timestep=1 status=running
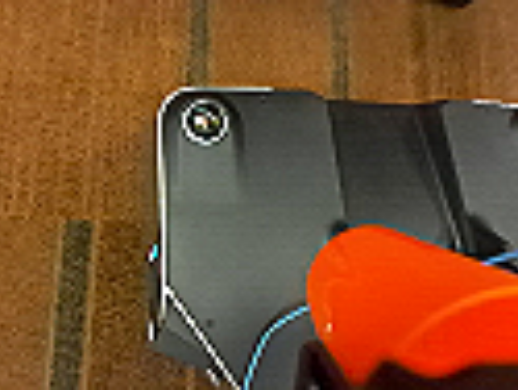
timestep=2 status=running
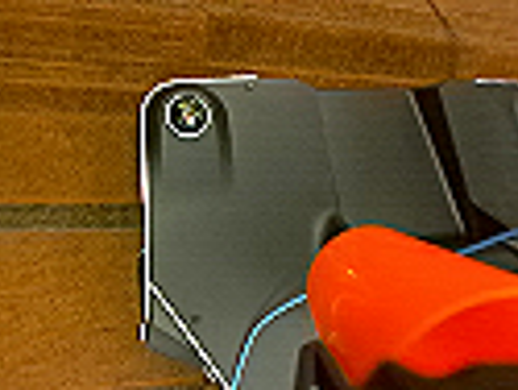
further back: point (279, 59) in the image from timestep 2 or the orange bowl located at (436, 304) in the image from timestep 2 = point (279, 59) in the image from timestep 2
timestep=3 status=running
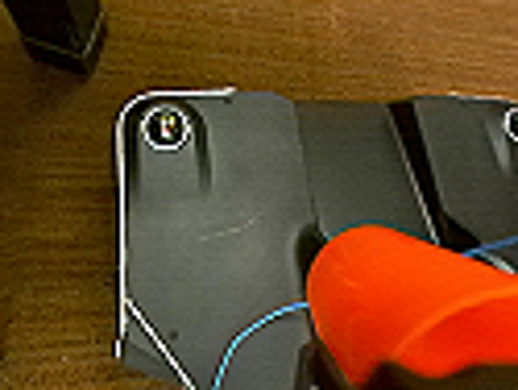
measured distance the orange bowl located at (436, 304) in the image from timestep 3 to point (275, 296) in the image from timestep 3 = 322 mm
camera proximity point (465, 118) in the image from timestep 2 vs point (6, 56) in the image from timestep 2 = point (465, 118) in the image from timestep 2
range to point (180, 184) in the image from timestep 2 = 440 mm
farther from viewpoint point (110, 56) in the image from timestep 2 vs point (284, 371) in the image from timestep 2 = point (110, 56) in the image from timestep 2
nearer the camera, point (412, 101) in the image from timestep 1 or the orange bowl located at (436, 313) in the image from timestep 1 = the orange bowl located at (436, 313) in the image from timestep 1
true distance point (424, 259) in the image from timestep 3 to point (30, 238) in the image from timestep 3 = 569 mm
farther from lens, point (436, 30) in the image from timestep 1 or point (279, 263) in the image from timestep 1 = point (436, 30) in the image from timestep 1
